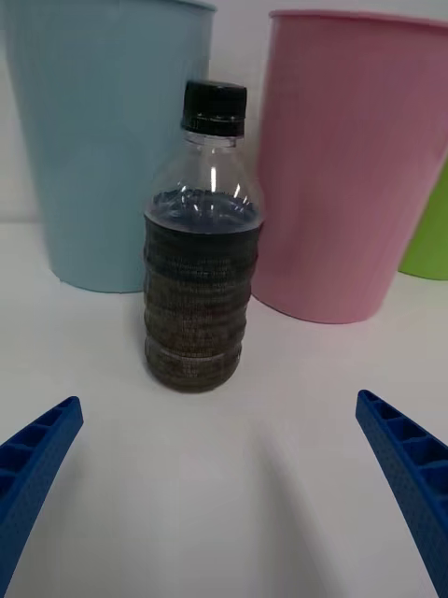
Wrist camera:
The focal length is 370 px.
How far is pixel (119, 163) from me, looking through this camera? 272 mm
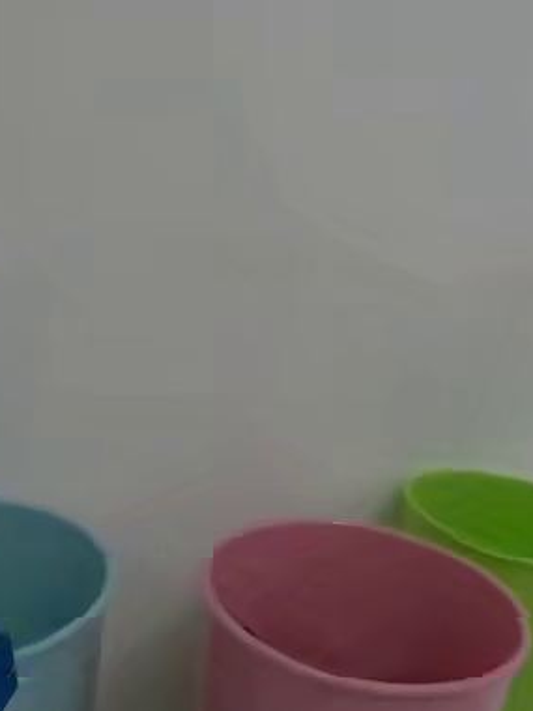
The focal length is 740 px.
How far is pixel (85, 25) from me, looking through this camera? 389 mm
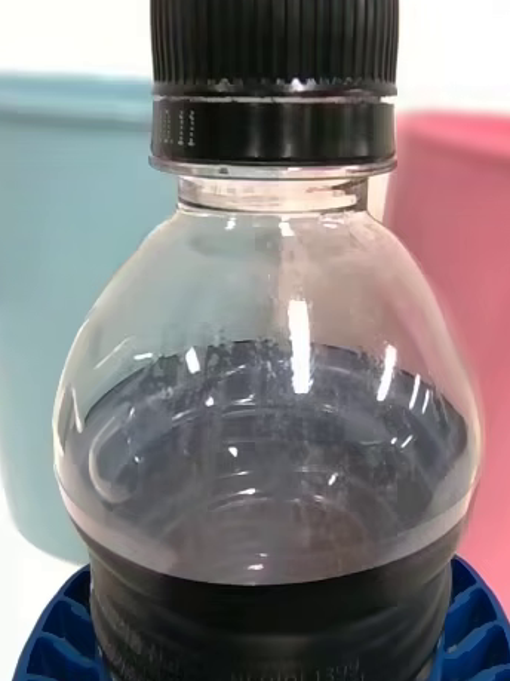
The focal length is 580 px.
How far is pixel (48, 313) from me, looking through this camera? 235 mm
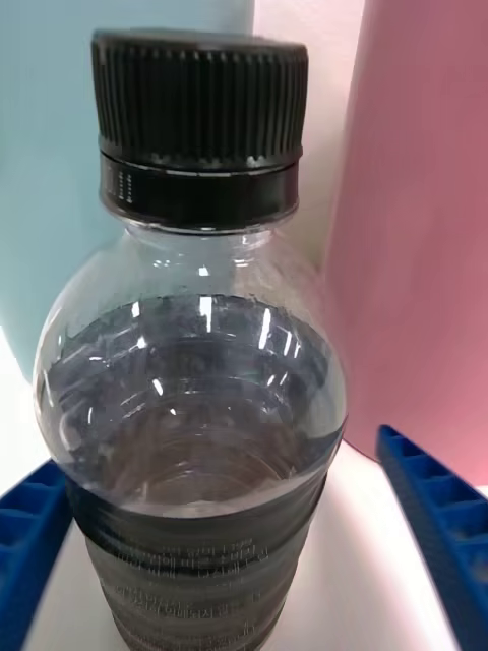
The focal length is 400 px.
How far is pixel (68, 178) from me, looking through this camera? 149 mm
